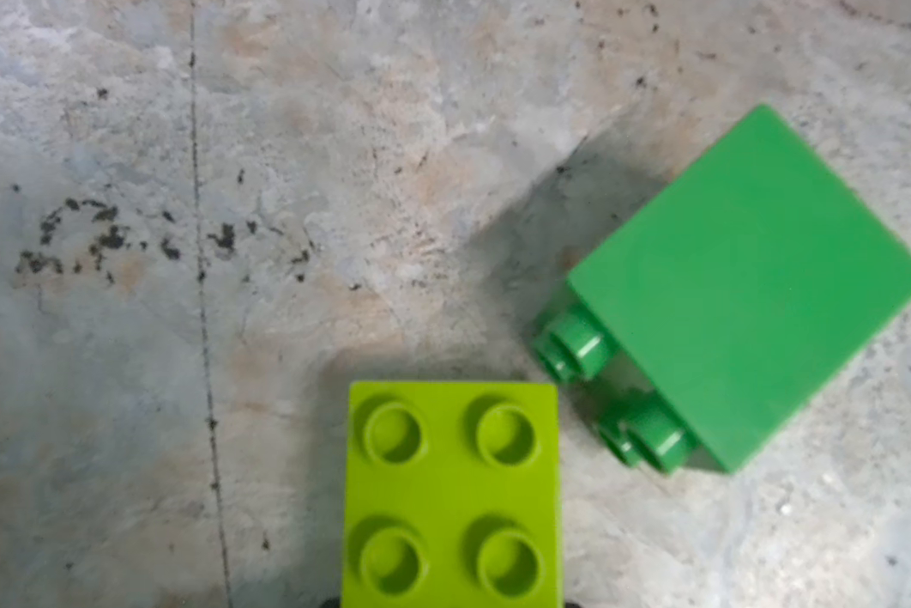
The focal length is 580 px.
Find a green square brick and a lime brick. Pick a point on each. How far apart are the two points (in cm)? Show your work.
Green square brick: pixel (750, 280), depth ≈ 7.7 cm
Lime brick: pixel (452, 588), depth ≈ 8.1 cm
Gap in the image plane ≈ 5.6 cm
Depth gap = 8.1 - 7.7 = 0.4 cm
Total distance = sqrt(gap in the image plane^2 + depth gap^2) = sqrt(5.6^2 + 0.4^2) = 5.6 cm
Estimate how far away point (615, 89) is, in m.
0.12
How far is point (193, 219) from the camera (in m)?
0.11
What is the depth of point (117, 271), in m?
0.11
